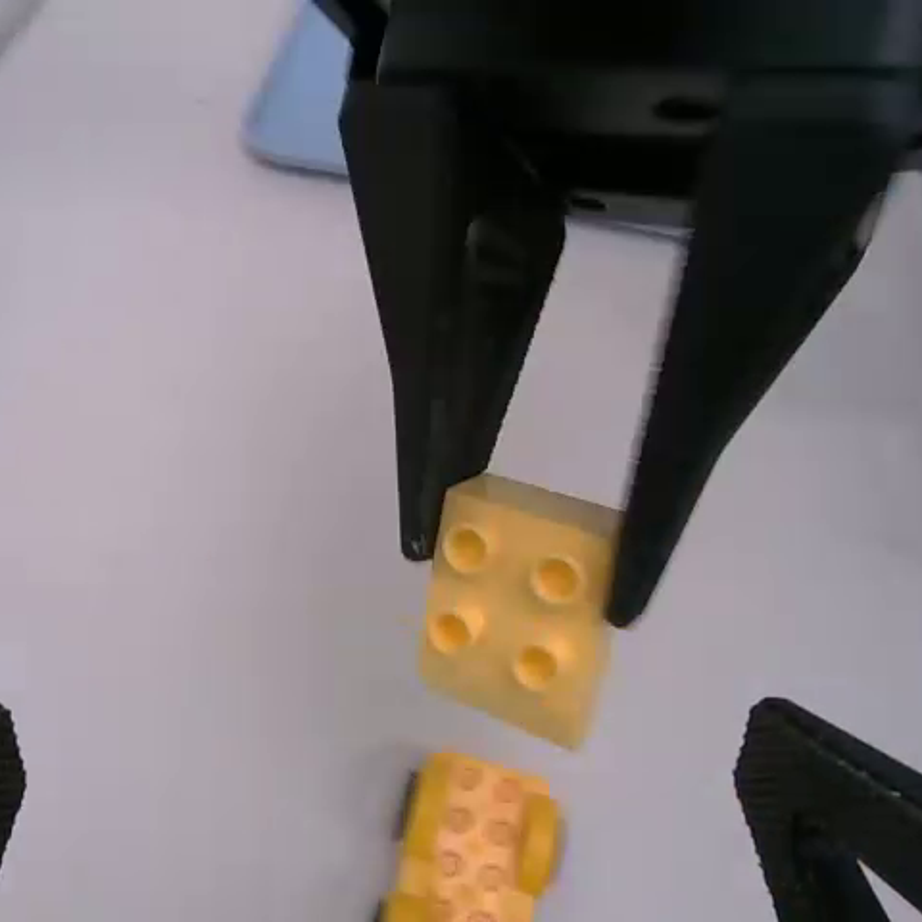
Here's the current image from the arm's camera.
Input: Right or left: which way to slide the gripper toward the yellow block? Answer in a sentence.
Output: With the gripper as reference, the yellow block sits to the right.
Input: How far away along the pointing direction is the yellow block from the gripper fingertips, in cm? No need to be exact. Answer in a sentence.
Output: Counting only the direction the gripper points, the yellow block is ahead of the jaw tips by 3 cm.
